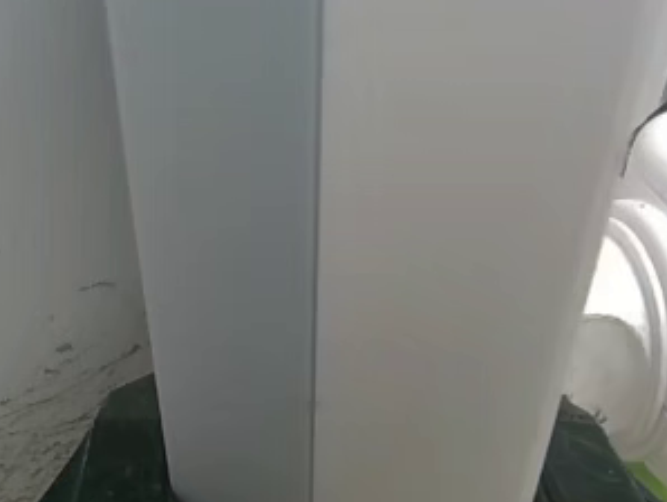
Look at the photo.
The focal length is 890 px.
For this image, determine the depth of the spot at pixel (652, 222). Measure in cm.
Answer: Roughly 10.4 cm.
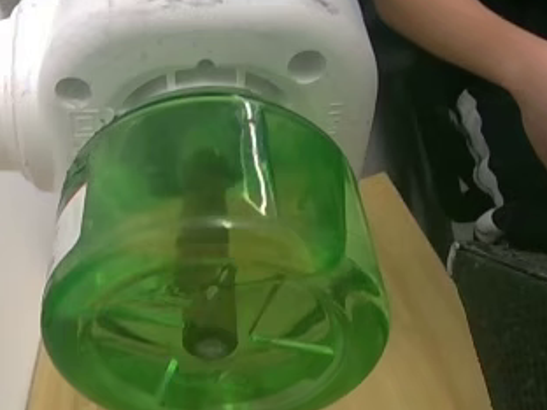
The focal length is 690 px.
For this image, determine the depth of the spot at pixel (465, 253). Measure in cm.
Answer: Roughly 10.6 cm.
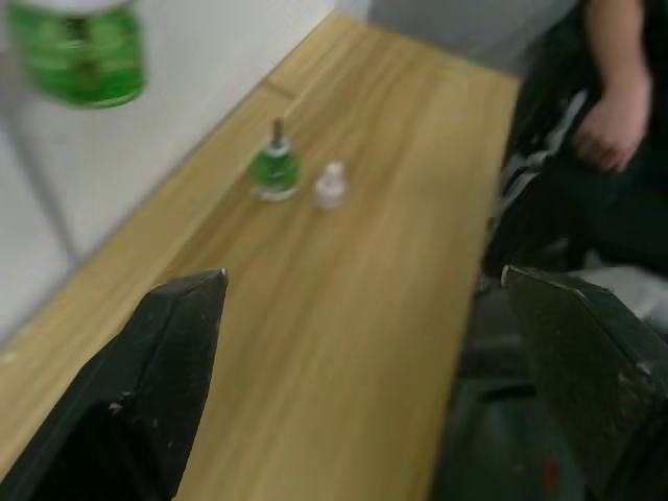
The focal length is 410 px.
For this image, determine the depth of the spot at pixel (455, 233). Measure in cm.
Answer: Roughly 39.5 cm.
